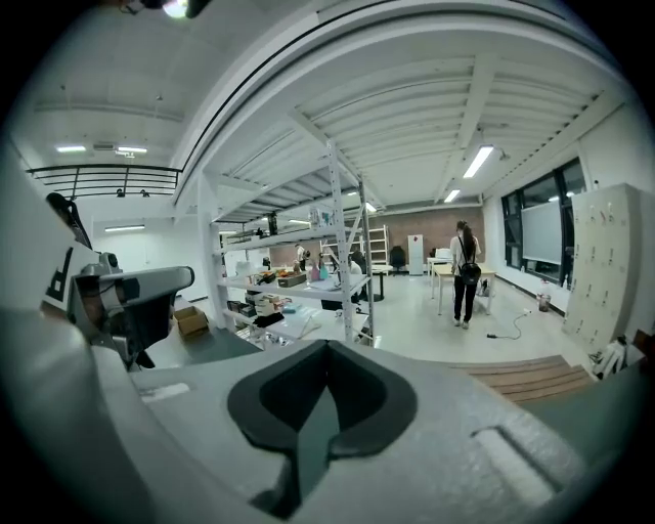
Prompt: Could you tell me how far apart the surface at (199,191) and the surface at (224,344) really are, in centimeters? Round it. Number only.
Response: 206

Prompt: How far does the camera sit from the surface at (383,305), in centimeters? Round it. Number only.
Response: 312

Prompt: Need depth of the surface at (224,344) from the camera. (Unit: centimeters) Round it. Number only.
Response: 153

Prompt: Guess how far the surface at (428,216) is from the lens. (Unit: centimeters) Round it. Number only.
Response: 468

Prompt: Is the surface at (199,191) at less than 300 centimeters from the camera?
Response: yes

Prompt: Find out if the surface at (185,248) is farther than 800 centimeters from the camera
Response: no

